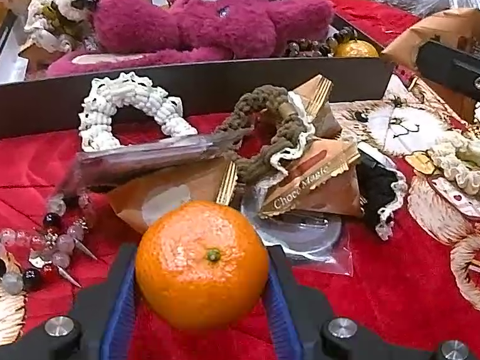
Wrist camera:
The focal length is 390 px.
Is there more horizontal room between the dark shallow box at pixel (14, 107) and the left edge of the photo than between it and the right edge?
no
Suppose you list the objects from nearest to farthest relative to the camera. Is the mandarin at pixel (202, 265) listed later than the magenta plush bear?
no
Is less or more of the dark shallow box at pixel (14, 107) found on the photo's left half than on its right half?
more
